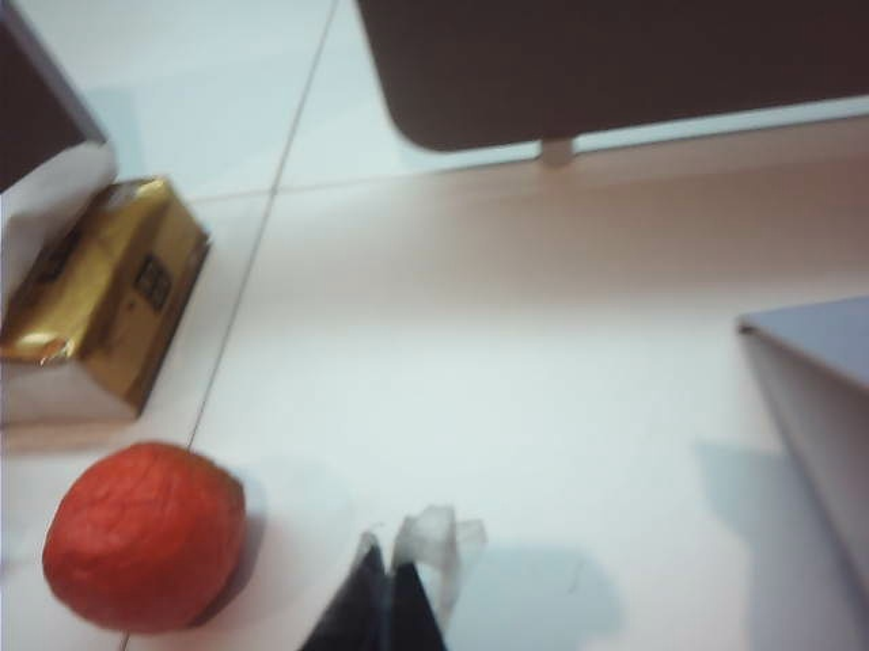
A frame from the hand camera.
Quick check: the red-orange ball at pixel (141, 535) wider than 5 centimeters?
yes

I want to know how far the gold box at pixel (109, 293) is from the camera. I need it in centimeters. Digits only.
32.3

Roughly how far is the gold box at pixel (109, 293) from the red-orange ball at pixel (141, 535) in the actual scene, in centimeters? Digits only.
15.3

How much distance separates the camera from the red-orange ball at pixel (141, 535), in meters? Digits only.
0.221

